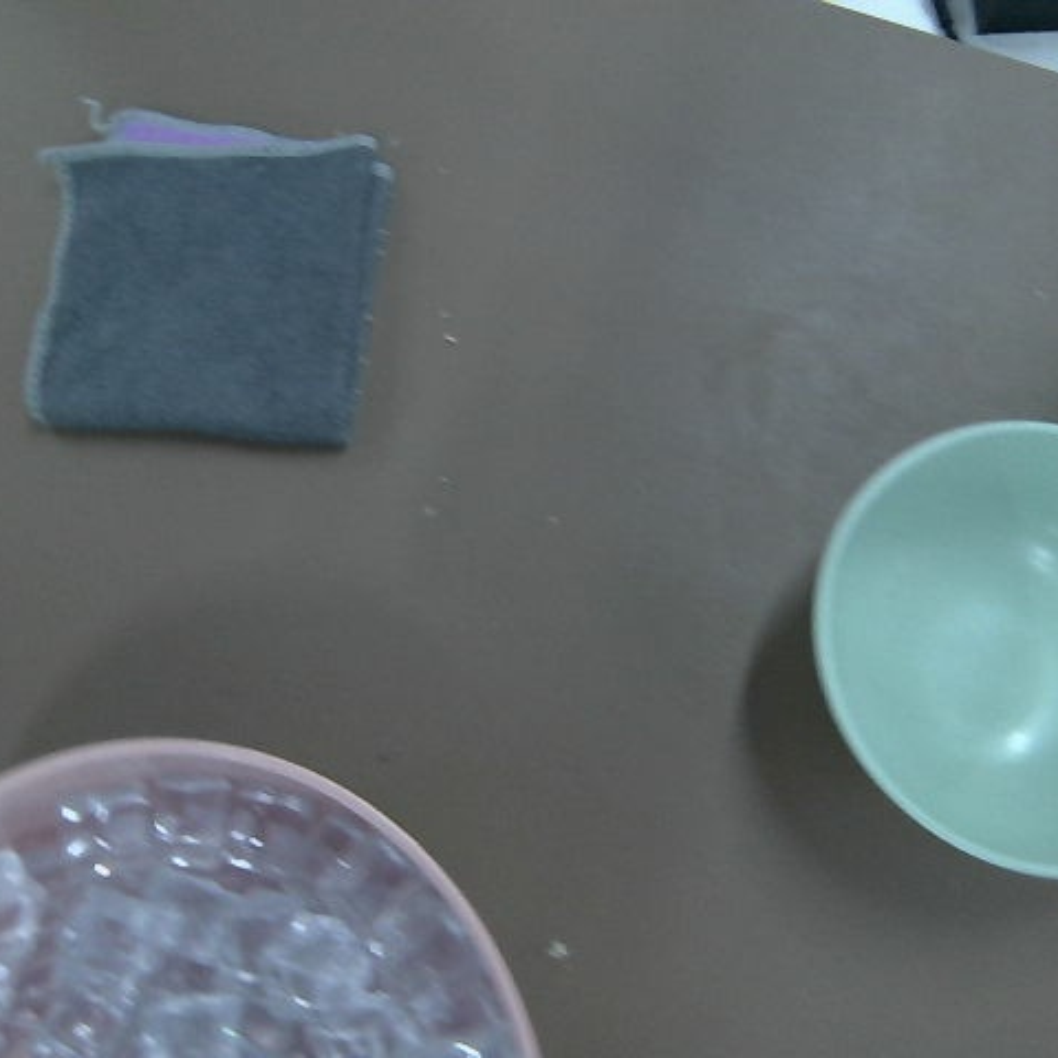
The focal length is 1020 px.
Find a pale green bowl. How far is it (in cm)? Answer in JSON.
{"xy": [1037, 605], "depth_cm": 34.7}
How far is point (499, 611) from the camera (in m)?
0.370
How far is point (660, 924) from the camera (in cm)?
34.3
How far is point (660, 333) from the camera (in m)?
0.390
